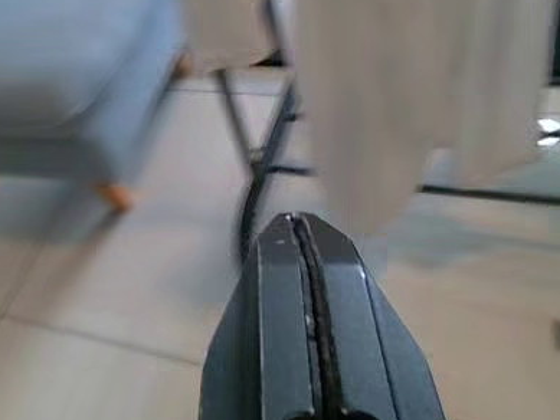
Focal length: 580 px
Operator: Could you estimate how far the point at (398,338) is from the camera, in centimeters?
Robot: 7.9
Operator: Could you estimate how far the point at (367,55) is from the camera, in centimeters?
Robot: 54.8
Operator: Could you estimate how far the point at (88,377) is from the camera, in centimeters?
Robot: 86.8
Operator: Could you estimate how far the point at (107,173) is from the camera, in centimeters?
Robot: 89.3
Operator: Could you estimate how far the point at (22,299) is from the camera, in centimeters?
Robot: 96.2
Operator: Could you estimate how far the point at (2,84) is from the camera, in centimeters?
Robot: 77.2
